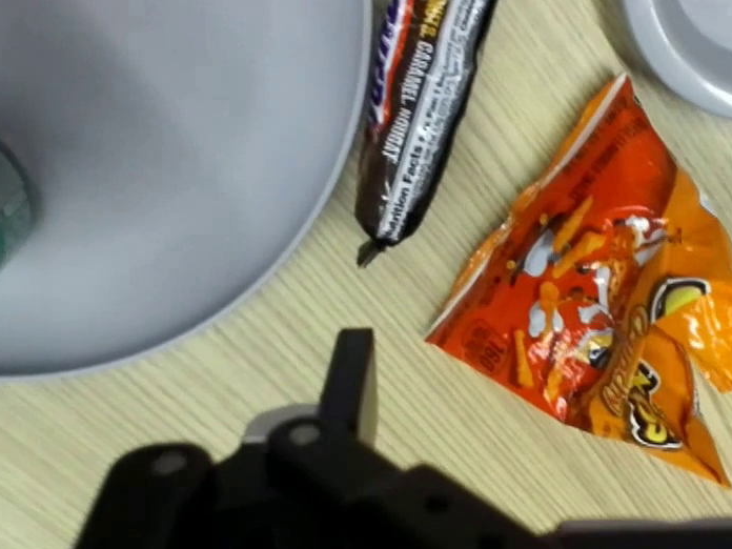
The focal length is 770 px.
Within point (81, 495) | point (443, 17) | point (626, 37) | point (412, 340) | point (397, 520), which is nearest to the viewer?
point (397, 520)

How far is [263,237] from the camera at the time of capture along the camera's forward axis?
0.913ft

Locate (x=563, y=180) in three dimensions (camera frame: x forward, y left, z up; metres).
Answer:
(0.258, -0.068, 0.032)

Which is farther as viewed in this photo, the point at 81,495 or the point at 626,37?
the point at 81,495

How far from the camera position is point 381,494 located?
0.303 feet

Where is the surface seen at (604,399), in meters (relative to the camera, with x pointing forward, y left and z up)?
(0.247, -0.078, -0.041)

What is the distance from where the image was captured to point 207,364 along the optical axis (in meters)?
0.311

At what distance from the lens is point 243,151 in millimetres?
270

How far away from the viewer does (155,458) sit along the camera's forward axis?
0.110 meters

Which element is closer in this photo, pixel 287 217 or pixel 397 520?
pixel 397 520

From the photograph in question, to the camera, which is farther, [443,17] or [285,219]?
[285,219]

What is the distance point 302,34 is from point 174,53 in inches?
1.67

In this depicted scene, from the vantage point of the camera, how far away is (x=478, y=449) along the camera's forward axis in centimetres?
32.9

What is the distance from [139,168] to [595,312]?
163 millimetres

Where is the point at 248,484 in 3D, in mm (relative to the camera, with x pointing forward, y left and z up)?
(112, 17, -30)

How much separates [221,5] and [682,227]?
0.163 metres

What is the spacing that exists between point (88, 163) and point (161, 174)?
0.024 m

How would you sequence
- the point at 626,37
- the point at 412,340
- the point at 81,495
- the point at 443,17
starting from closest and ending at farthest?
the point at 443,17, the point at 626,37, the point at 412,340, the point at 81,495

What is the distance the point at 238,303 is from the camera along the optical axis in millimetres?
280

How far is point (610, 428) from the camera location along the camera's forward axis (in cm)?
24.8

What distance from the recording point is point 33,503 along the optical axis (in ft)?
1.117

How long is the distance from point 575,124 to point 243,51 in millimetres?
117
